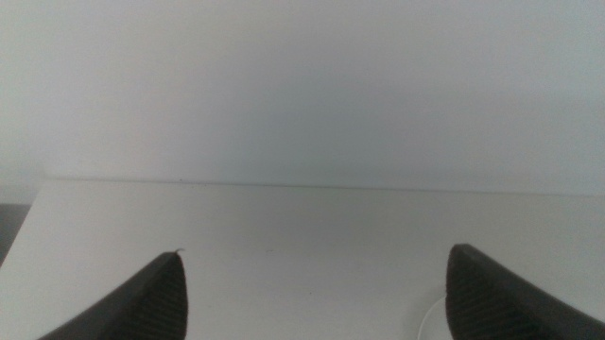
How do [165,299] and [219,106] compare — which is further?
[219,106]

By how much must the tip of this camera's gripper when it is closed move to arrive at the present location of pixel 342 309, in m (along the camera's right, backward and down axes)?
(0.043, -0.371, 0.128)

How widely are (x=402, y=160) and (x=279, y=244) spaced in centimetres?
22.3

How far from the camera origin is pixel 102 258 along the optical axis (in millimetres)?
503

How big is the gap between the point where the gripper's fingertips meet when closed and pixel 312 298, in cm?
39.4

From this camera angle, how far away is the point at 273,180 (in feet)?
2.07

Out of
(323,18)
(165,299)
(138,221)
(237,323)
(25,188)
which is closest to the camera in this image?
(165,299)

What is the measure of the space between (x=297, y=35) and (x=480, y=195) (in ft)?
1.28

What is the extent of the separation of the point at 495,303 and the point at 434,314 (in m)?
0.45

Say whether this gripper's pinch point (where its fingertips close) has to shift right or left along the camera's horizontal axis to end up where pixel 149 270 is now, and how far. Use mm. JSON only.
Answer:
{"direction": "left", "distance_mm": 41}

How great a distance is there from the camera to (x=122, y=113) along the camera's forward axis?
0.54m

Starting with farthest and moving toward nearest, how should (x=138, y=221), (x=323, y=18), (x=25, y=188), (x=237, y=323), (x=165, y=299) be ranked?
(x=25, y=188), (x=138, y=221), (x=323, y=18), (x=237, y=323), (x=165, y=299)

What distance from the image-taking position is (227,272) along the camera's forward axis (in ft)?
1.66

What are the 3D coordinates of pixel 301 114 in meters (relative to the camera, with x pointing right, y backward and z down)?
(-0.001, -0.566, -0.073)

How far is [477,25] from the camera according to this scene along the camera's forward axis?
524mm

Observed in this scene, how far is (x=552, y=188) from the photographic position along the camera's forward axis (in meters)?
0.72

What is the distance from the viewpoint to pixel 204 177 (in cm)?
61.8

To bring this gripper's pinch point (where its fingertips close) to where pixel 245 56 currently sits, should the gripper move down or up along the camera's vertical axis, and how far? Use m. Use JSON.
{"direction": "up", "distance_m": 0.169}

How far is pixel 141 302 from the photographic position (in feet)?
0.30

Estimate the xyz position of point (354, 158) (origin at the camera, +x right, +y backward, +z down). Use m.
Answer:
(0.077, -0.619, -0.017)

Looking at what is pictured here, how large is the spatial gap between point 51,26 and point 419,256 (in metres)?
0.52

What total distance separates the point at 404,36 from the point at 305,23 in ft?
0.40

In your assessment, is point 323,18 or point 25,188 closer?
point 323,18

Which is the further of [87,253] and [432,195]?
[432,195]

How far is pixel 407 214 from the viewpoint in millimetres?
625

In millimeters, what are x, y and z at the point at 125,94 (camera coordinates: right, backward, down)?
(-216, -527, -92)

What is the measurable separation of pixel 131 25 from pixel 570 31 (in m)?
0.54
